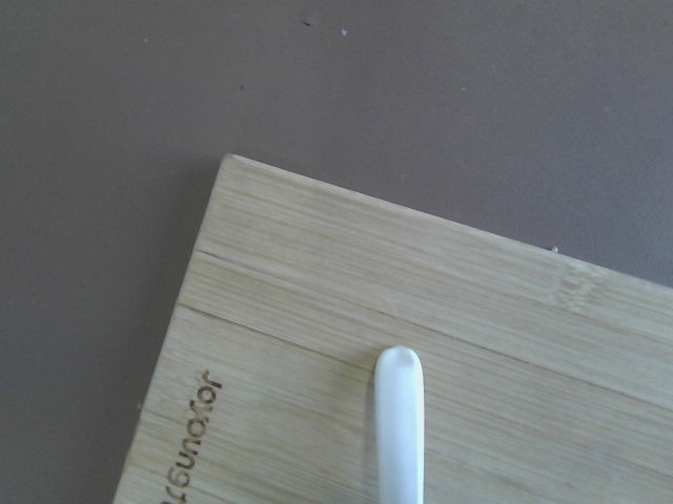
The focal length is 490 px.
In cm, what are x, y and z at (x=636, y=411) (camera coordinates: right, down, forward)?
(10.8, 5.8, 17.4)

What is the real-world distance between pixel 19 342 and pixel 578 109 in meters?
0.262

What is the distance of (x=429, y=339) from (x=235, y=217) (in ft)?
0.291

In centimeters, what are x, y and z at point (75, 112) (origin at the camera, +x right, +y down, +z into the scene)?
(-11.8, -6.2, 21.8)

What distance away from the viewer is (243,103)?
8.27 inches

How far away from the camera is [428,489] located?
182mm

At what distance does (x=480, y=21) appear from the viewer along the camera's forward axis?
200 mm

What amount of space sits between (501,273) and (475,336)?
2.5 centimetres

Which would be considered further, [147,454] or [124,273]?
[124,273]

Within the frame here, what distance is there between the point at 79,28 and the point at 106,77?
2.6 cm

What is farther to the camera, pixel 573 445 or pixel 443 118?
pixel 443 118

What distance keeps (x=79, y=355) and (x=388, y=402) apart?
140 mm

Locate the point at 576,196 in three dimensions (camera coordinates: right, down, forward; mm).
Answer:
(96, -21, 195)

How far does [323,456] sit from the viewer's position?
0.610 feet

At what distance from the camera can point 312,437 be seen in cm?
18.7

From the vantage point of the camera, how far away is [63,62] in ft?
0.720

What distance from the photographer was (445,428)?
0.595ft

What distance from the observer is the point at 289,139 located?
20.7cm

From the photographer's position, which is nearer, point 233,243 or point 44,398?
point 233,243

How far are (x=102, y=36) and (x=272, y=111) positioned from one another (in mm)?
86

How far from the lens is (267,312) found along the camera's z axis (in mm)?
189
